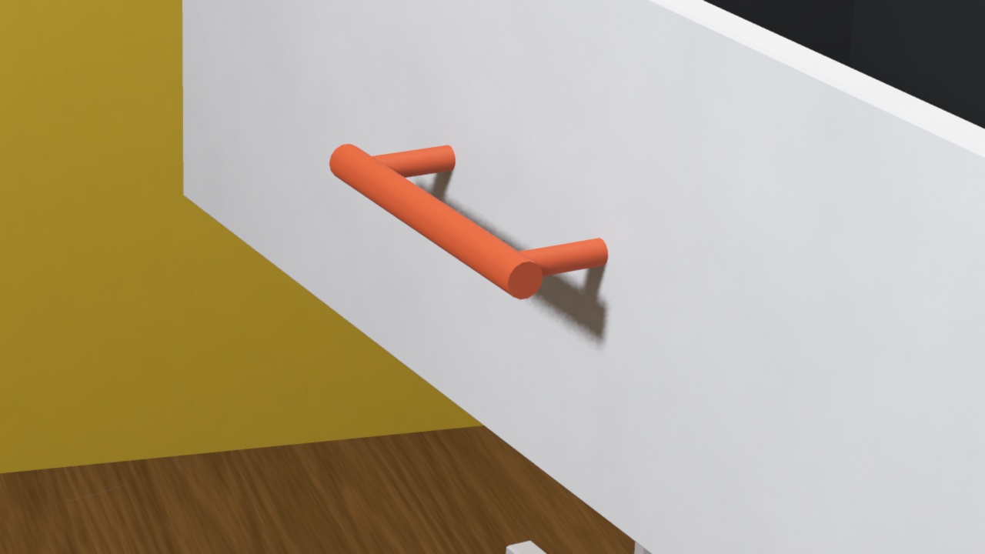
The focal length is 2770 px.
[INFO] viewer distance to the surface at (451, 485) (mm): 1584
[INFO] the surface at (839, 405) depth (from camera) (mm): 676
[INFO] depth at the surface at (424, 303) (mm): 865
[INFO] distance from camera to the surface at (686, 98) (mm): 715
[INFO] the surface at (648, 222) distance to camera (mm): 741
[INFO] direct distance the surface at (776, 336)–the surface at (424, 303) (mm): 192
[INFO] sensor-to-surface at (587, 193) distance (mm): 767
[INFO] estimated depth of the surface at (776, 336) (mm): 696
